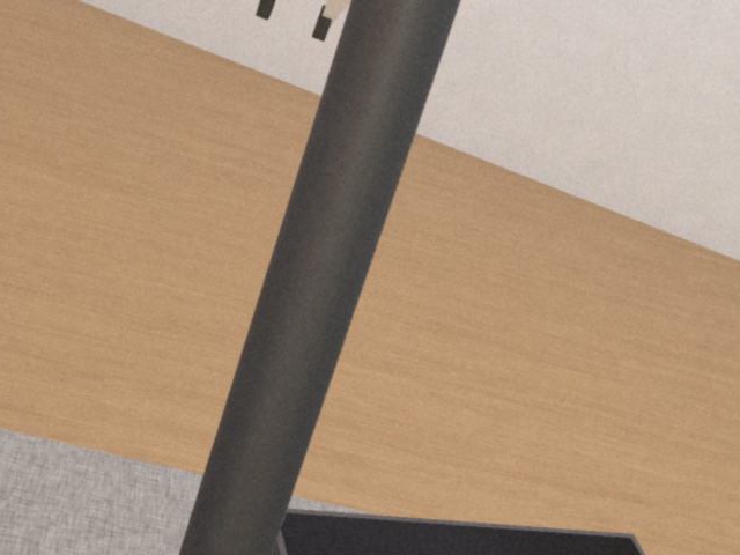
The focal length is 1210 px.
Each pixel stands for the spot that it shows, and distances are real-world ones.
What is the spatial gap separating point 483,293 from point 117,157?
0.90m

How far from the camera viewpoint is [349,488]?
206.2 centimetres

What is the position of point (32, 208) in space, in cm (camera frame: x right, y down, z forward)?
(-68.4, -14.0, 248.2)

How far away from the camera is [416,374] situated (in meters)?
2.44

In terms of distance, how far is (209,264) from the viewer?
2532 millimetres

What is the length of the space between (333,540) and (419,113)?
0.37 metres

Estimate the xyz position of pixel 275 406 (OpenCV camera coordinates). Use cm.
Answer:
(-3.9, 5.4, 50.5)

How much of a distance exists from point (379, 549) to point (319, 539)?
0.04 metres

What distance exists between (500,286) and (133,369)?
106.1cm

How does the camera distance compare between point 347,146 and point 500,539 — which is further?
point 500,539

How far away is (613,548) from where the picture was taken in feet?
2.73

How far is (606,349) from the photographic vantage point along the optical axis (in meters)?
2.81

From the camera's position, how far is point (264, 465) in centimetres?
51.5

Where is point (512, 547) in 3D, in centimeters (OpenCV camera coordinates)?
(9.5, 18.0, 80.4)

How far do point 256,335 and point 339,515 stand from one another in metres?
0.27

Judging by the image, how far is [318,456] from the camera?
210.8 cm

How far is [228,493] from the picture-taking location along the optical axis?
1.710 feet

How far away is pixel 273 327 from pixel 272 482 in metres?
0.07

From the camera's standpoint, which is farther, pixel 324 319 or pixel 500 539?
pixel 500 539

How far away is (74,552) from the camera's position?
0.77 m
